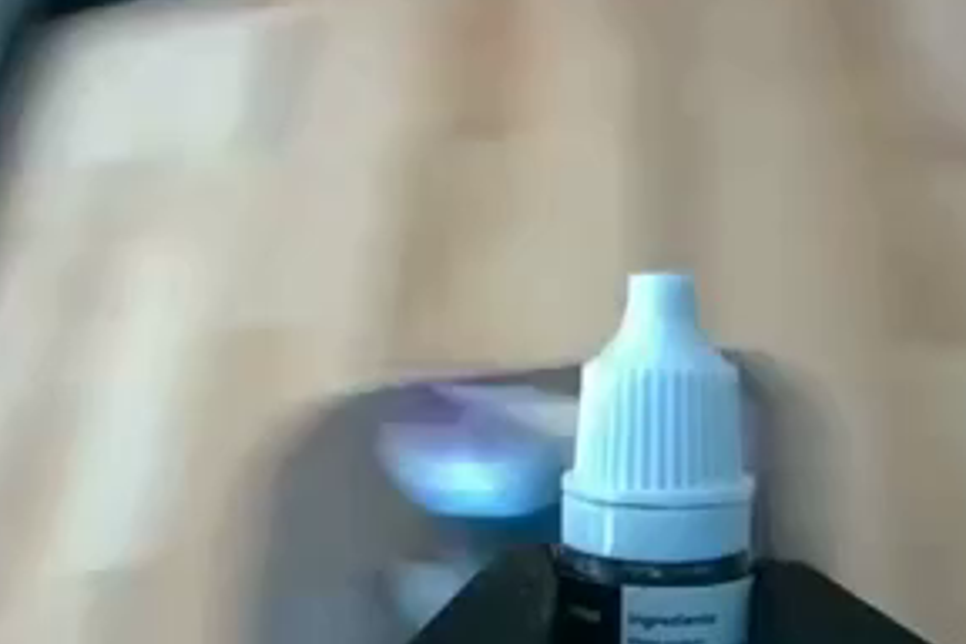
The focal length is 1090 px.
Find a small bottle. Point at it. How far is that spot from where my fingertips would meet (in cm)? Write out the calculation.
Where the fingertips would meet: pixel (670, 598), depth ≈ 11.0 cm
Small bottle: pixel (652, 558), depth ≈ 9.4 cm
Ahead = object depth - fingertip depth = 9.4 - 11.0 = -1.6 cm
Right of the fingertips ≈ -0.3 cm
Down from the fingertips ≈ -0.6 cm
Total distance = sqrt(ahead^2 + right^2 + down^2) = sqrt((-1.6)^2 + (-0.3)^2 + (-0.6)^2) = 1.7 cm
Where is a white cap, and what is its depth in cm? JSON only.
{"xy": [652, 484], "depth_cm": 9.5}
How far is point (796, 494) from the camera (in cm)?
33.5
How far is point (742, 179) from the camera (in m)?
0.405
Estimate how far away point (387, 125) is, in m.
0.476
